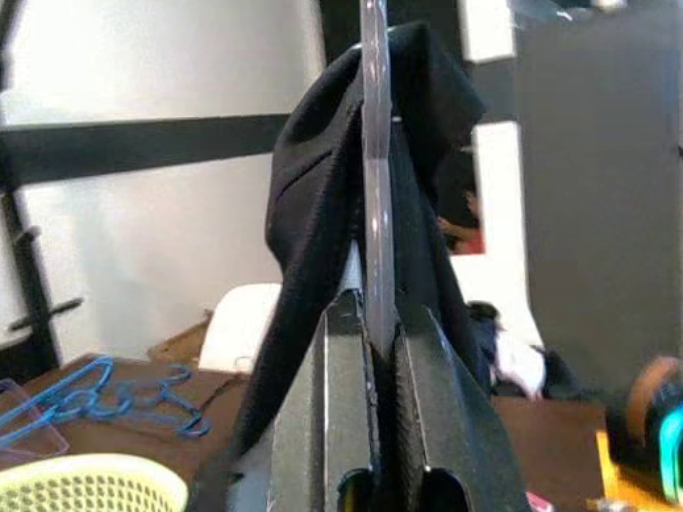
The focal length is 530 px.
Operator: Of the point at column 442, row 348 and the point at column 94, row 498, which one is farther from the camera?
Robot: Looks like the point at column 94, row 498.
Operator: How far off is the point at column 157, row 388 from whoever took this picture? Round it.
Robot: That's 89 cm.
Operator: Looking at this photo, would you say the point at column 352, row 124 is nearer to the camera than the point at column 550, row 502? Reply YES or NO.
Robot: YES
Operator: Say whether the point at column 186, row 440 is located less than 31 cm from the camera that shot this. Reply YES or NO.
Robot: NO
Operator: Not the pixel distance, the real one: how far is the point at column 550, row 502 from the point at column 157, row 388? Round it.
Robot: Roughly 63 cm in a straight line.
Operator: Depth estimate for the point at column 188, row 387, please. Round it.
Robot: Depth: 88 cm.
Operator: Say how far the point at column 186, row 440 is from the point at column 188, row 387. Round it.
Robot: 17 cm
